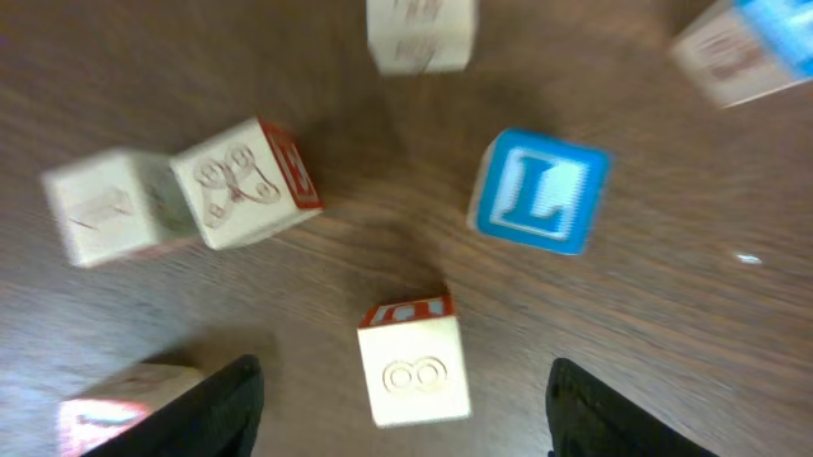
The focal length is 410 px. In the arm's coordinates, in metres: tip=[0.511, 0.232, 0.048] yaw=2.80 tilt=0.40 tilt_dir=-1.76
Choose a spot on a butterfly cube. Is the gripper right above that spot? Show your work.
Butterfly cube: at (410, 347)
Where the gripper would land: (408, 342)
Gap right in the image ≈ 0.001 m
Gap up in the image ≈ -0.002 m
Image right, in the arm's axes = (cos(yaw), sin(yaw)) = (cos(2.80), sin(2.80)) = (-0.942, 0.335)
Image up, in the arm's axes = (-sin(yaw), cos(yaw)) = (-0.335, -0.942)
Move = gap right × image right + gap up × image up = 0.001 × (-0.942, 0.335) + (-0.002) × (-0.335, -0.942) = (0.000, 0.002) m
Target = tip + move = (0.511, 0.232) + (0.000, 0.002) = (0.511, 0.234) m
Length of the move = √(0.000² + 0.002²) = 0.002 m
Lined up (within 0.02 m)? 0.002 < 0.02, so yes
